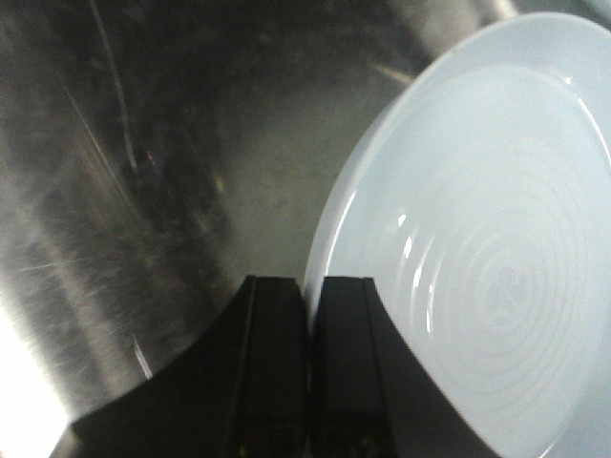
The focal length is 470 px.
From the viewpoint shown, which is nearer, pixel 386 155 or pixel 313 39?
pixel 386 155

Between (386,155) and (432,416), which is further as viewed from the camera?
(386,155)

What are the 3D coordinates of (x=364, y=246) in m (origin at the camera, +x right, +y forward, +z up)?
(0.021, 0.141, -0.011)

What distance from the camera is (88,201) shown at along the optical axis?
0.160 m

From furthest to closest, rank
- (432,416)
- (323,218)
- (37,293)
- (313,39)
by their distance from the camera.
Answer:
(313,39) → (37,293) → (323,218) → (432,416)

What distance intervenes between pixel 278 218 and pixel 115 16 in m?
0.090

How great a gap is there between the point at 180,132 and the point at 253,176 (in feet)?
0.103

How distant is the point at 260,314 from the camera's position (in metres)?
0.094

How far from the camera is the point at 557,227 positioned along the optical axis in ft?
0.566

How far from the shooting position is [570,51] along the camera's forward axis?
0.484 ft

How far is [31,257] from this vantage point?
0.155 meters

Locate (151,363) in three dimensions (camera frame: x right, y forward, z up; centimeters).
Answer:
(-5.0, 16.6, -5.4)

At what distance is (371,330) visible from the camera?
90mm

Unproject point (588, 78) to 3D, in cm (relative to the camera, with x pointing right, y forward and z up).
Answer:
(9.6, 15.5, 4.2)

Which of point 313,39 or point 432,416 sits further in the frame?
point 313,39

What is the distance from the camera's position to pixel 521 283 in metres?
0.169

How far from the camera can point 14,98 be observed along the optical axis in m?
0.150

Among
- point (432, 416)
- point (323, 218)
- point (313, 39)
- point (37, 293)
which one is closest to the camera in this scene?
point (432, 416)

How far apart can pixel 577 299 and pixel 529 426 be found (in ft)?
0.168

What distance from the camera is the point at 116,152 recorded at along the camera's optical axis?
0.533ft

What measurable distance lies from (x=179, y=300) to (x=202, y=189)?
0.041 m

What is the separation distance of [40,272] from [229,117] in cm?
8.2

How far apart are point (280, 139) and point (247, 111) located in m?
0.017
